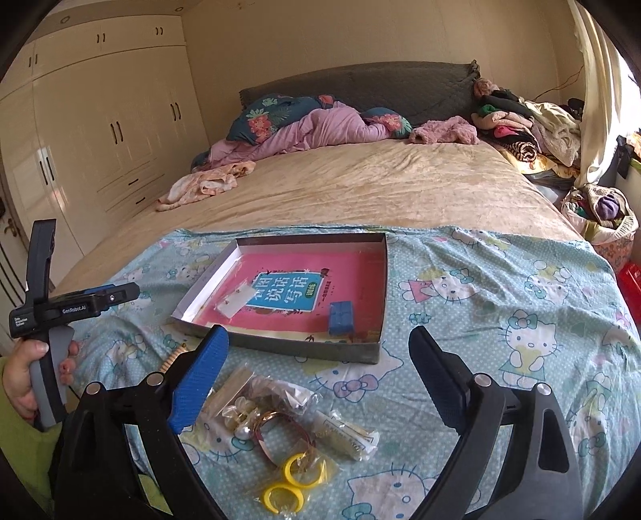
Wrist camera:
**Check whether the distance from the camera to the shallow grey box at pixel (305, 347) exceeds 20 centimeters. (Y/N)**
Y

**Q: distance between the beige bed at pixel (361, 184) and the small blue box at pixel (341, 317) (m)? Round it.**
0.56 meters

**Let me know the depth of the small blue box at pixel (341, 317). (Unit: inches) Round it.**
11 inches

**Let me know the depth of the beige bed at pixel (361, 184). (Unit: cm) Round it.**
74 centimeters

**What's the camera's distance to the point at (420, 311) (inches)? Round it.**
12 inches

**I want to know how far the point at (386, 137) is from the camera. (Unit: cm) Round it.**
133 centimeters

